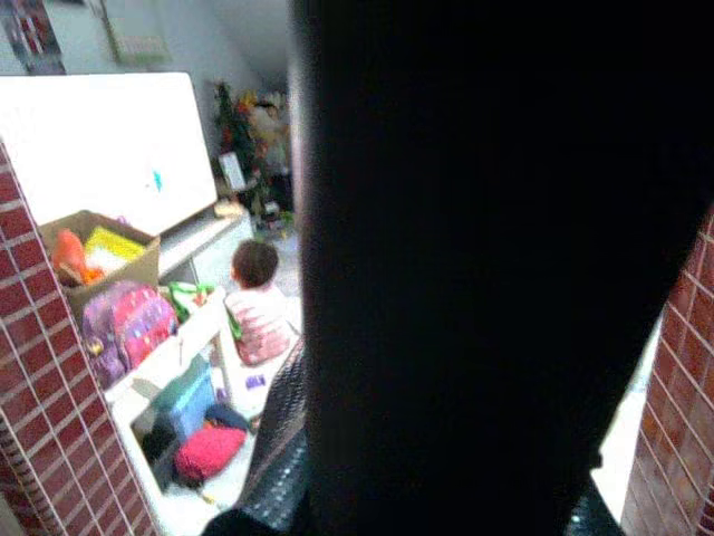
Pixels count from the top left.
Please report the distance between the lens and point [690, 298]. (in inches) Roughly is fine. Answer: Approximately 19 in.
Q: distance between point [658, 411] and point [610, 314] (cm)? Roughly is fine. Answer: Looks like 61 cm.
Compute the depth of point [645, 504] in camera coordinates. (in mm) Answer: The depth is 564 mm.
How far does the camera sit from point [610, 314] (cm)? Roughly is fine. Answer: About 6 cm.
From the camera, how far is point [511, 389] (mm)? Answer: 62 mm or so.
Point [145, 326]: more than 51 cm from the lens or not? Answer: Yes
